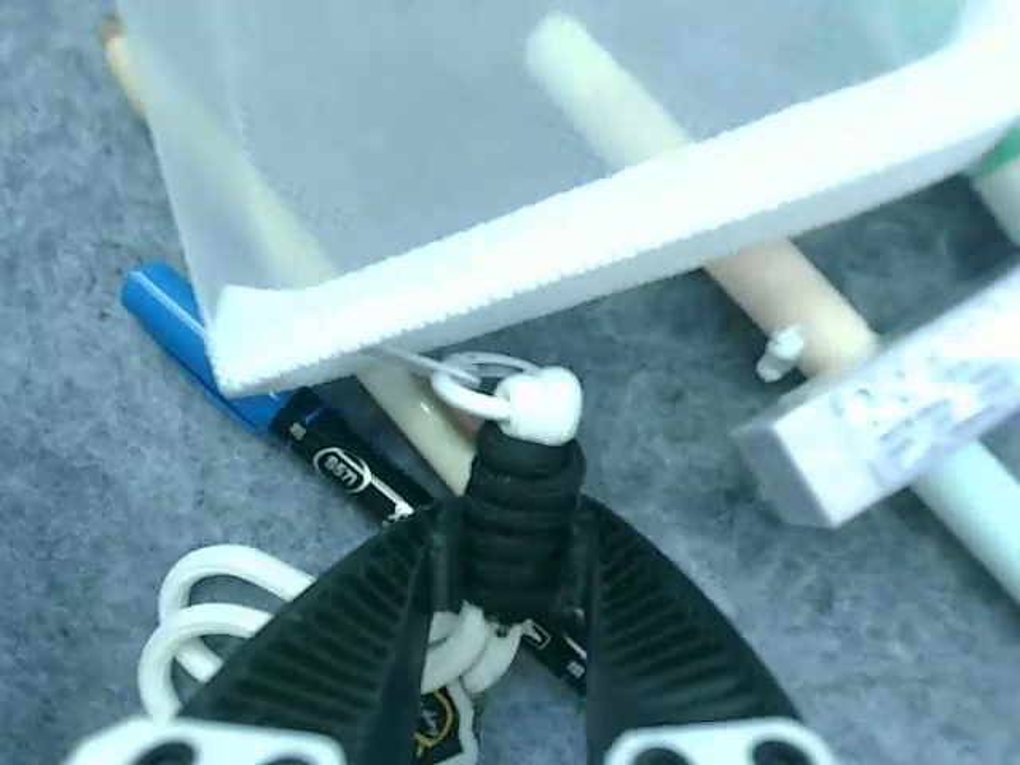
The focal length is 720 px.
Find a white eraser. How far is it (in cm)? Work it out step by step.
Position in the image: (901, 418)
Edge pixels: (876, 354), (939, 462)
Size in pixels = √((939 - 876)² + (462 - 354)²) = 125 px
Actual size ≈ 1.6 cm
Depth = focal length · actual size / size in pixels = 720 · 1.6 / 125 = 9.2 cm
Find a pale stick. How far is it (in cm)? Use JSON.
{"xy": [606, 104], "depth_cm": 12.3}
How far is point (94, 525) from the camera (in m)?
0.159
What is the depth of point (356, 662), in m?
0.089
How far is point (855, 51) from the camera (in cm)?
11.4
